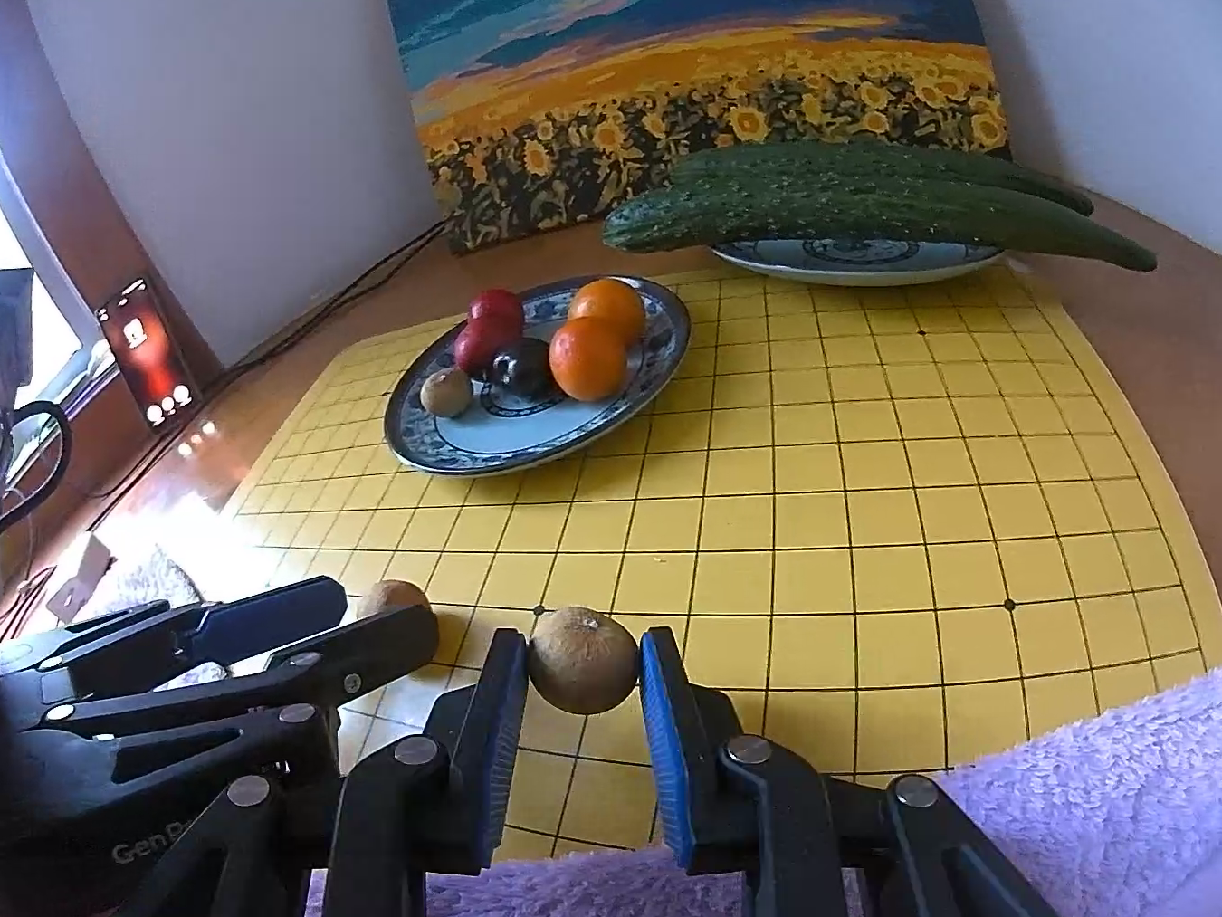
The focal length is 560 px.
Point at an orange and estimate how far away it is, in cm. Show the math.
Pixel: (587, 348)
Edges: (587, 317), (587, 401)
Size in the image = 401 - 317 = 84 px
Actual size ≈ 3.4 cm
Distance = focal length × actual size / size in the image = 560 × 3.4 / 84 = 22.7 cm
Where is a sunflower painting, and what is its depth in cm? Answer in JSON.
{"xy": [582, 42], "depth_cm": 33.0}
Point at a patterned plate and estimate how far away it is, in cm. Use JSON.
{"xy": [501, 434], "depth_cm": 23.3}
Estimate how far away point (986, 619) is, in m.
0.121
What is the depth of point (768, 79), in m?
0.312
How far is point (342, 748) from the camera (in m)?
0.156
